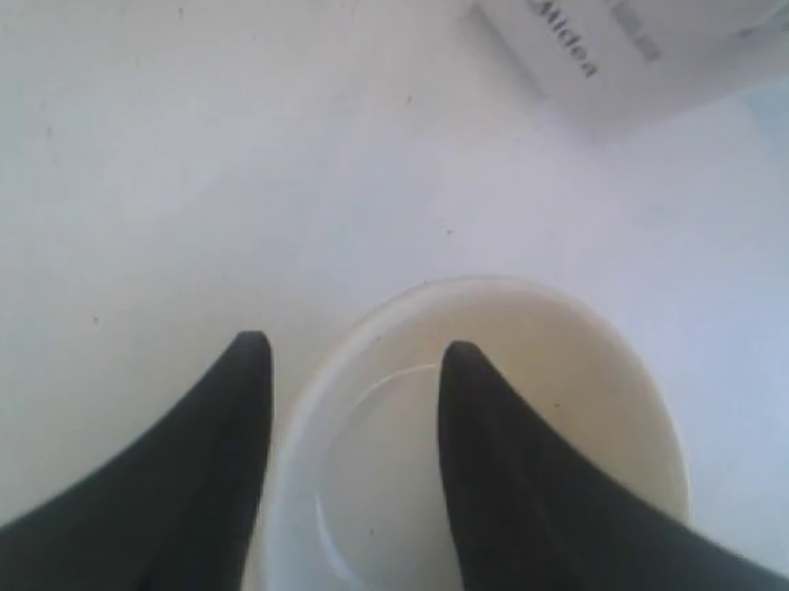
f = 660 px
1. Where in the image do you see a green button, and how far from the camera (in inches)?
Green button not found.
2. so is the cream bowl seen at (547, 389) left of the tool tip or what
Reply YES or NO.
NO.
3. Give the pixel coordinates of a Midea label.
(562, 27)
